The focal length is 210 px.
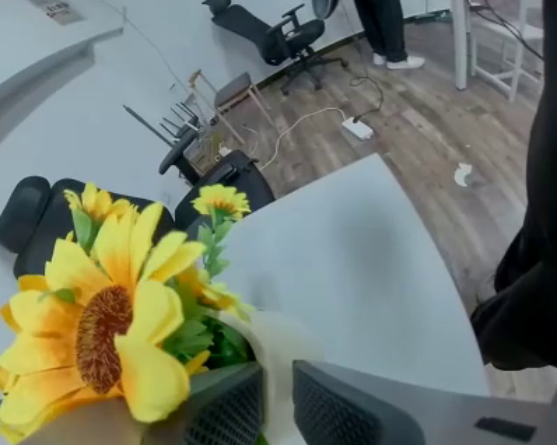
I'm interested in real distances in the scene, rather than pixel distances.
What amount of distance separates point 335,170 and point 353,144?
0.214 m

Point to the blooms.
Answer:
(98, 326)

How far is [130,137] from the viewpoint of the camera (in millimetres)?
1219

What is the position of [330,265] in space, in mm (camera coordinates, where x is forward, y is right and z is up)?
(164, 42, -33)

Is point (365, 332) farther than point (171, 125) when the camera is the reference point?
No

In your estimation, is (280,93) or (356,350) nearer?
(356,350)

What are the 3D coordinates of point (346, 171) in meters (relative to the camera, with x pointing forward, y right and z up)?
(0.201, 0.065, 0.051)

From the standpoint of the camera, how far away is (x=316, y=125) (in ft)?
4.897

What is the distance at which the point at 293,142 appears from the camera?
4.954ft

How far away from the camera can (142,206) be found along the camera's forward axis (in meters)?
0.815

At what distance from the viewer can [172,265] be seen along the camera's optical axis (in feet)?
0.252

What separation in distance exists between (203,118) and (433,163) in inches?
77.05

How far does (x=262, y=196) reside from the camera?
0.705 metres

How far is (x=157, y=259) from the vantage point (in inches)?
2.91

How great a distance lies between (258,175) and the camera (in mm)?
775

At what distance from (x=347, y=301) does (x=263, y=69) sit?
2.704 m

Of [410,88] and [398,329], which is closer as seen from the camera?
[398,329]

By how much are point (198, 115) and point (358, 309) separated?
2004 mm
